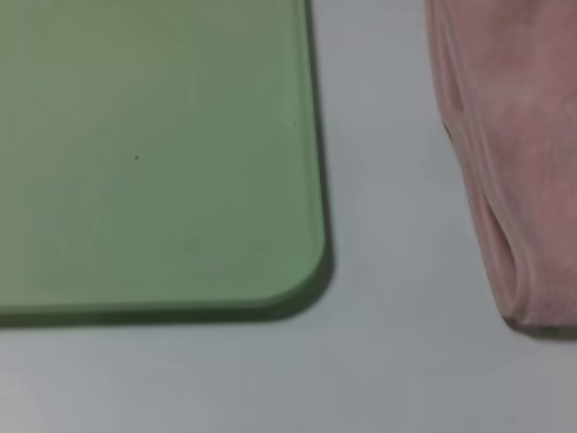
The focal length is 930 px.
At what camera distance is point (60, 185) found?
42.5 cm

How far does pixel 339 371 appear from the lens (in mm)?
381

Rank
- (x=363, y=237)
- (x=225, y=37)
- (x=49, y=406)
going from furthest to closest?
(x=225, y=37)
(x=363, y=237)
(x=49, y=406)

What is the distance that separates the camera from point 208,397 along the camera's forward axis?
1.223 ft

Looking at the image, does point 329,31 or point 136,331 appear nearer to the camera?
point 136,331

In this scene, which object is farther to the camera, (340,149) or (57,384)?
(340,149)

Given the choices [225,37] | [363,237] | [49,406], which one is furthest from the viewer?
[225,37]

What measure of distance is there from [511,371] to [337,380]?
7.4 cm

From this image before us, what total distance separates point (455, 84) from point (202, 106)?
4.97 inches

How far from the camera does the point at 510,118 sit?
435 mm

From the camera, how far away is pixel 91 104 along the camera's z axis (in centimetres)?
45.3

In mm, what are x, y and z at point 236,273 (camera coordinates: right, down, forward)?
(-23, 25, 401)

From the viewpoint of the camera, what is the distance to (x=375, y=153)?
0.447 metres

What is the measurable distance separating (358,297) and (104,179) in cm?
12.8

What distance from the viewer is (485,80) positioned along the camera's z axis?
45.2 cm

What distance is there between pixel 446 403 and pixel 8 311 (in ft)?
0.598

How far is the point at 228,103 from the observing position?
457 mm

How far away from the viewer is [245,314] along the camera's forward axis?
0.394 meters

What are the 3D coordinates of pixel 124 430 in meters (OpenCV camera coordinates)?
(-0.064, 0.084, 0.364)

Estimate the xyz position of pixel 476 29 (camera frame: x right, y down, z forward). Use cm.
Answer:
(9.8, -9.7, 48.6)

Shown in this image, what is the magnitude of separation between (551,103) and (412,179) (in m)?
0.078

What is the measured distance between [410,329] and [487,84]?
0.434 ft

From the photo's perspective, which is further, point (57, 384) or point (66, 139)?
point (66, 139)
